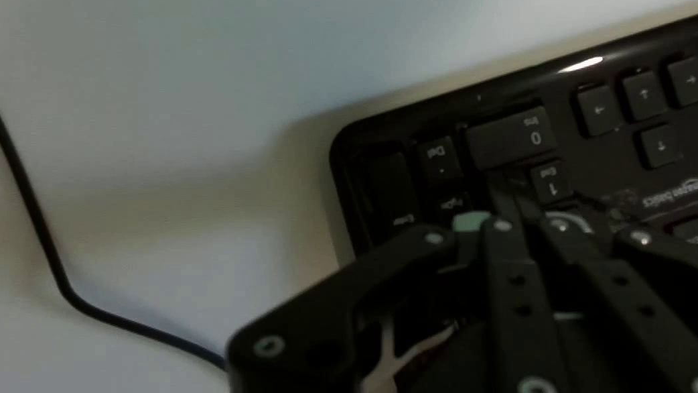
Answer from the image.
Q1. Do you know how wide the number key near 510,139 is? Tell me briefly.
A1. Something like 1.7 cm.

Q2. How long is the number key near 510,139 in actual size? Tell me briefly.
A2. I make the number key near 510,139 about 3.2 cm.

